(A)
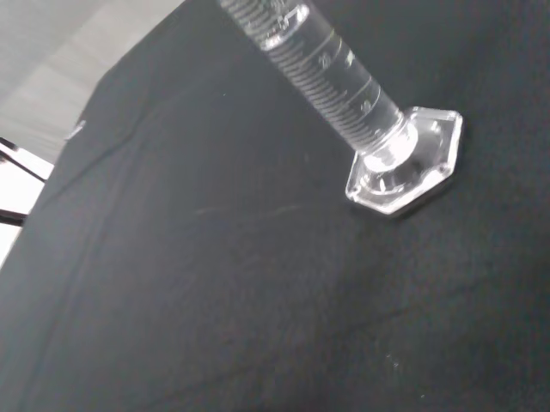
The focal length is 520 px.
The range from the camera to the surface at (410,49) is 31 cm.
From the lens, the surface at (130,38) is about 173 cm away.
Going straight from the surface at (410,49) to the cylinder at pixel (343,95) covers 12 cm.
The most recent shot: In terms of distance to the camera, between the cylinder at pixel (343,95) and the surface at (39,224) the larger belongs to the surface at (39,224).
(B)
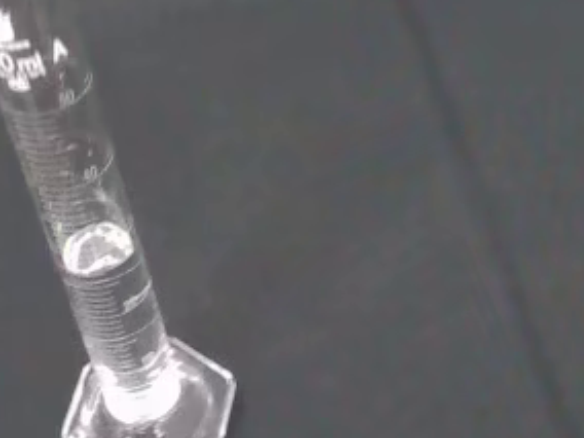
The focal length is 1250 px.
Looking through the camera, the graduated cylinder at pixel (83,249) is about 36 cm away.
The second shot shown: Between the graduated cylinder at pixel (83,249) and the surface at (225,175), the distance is 16 cm.
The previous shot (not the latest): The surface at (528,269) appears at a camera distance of 18 cm.
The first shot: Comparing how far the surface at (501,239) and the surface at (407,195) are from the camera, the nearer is the surface at (501,239).
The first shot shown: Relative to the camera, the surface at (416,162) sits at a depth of 23 cm.
